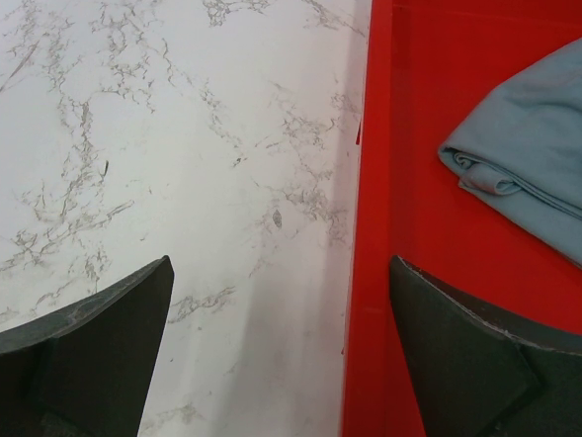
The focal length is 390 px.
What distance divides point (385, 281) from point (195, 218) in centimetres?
14.2

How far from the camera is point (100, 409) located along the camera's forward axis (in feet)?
0.299

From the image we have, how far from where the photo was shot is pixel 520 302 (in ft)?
0.720

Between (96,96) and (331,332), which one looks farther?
(96,96)

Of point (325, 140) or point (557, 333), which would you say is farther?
point (325, 140)

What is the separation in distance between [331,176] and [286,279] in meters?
0.083

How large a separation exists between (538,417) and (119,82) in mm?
341

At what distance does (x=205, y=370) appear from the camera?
0.648 ft

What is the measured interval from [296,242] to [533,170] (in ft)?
0.511

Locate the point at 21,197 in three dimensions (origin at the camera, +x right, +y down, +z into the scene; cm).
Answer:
(-17.8, -1.4, 25.0)

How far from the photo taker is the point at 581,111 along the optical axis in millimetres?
260

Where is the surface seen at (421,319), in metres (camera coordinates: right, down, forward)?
(0.039, 0.030, 0.117)

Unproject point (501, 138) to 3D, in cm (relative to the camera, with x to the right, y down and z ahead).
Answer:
(14.1, -5.3, 25.9)

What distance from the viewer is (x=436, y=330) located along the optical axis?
0.346 ft

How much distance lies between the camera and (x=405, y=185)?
262mm

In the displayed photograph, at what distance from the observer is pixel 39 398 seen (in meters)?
0.069

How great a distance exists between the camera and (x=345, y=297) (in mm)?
222

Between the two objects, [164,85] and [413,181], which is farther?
[164,85]

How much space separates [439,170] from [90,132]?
0.254m

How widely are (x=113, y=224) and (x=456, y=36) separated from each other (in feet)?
1.108

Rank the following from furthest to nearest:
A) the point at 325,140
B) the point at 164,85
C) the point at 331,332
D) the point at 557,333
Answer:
the point at 164,85 → the point at 325,140 → the point at 331,332 → the point at 557,333

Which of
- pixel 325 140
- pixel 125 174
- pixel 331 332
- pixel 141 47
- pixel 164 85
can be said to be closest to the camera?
pixel 331 332

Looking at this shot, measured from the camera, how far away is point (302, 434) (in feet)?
0.603
